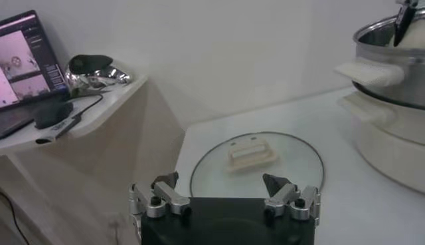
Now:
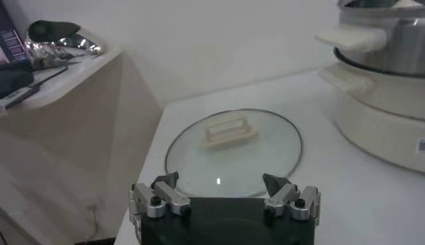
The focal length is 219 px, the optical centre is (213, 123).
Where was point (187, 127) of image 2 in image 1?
[210, 150]
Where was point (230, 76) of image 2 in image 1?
[249, 99]
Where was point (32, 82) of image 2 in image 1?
[73, 112]
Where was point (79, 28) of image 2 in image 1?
[111, 60]
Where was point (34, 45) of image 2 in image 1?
[73, 76]
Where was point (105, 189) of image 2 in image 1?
[128, 207]
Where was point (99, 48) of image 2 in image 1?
[128, 77]
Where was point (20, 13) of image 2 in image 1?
[62, 49]
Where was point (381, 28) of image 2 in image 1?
[397, 65]
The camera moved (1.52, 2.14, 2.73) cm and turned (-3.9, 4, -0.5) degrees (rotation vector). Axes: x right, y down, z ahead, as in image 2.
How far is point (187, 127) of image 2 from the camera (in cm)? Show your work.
Match in image 1: (210, 150)
Lens distortion: small
Corrected for the turn = (210, 150) rotated by (3.9, -4, 0.5) degrees = (195, 135)
Shift in x = 195 - 187 = 8 px, too small to triangulate
Depth by eye ≈ 55.6 cm
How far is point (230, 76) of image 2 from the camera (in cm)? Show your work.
Match in image 1: (249, 99)
Lens distortion: small
Corrected for the turn = (249, 99) rotated by (3.9, -4, 0.5) degrees = (234, 84)
Shift in y = 84 - 76 = 8 px, too small to triangulate
Depth by eye ≈ 68.5 cm
